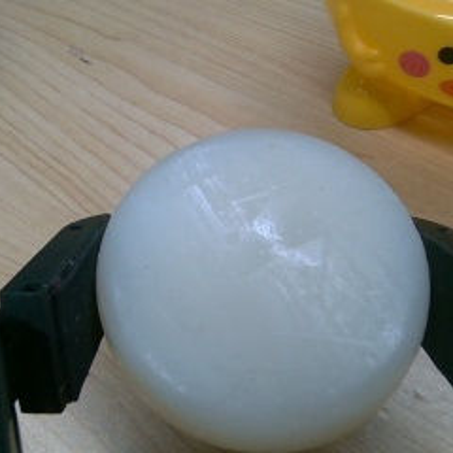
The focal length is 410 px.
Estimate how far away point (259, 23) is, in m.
0.204
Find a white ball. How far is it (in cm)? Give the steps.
Pixel: (265, 287)
Edge pixels: (99, 290), (427, 290)
Span in the image = 427 - 99 = 328 px
Physical span ~ 6.0 cm
Distance = focal length * physical span / span in the image = 410 * 6.0 / 328 = 7.5 cm
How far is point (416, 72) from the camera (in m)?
0.126
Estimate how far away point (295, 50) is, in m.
0.193
